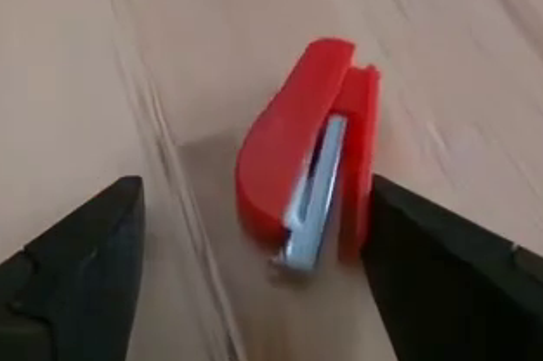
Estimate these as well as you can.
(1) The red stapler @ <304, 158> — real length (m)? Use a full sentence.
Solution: The longest visible dimension of the red stapler @ <304, 158> is 0.046 metres.
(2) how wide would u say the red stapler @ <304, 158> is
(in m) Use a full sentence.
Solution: The breadth of the red stapler @ <304, 158> is about 0.024 metres.
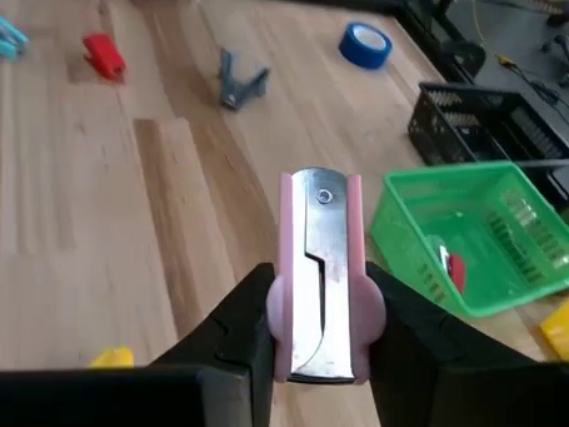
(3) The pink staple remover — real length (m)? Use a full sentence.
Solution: The longest visible dimension of the pink staple remover is 0.050 metres.
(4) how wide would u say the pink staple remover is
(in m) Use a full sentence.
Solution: The breadth of the pink staple remover is about 0.018 metres.
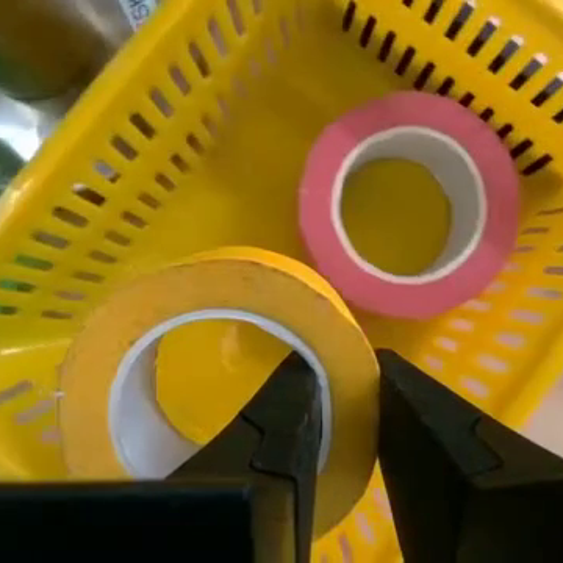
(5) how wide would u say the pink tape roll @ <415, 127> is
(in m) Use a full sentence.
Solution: The breadth of the pink tape roll @ <415, 127> is about 0.058 metres.
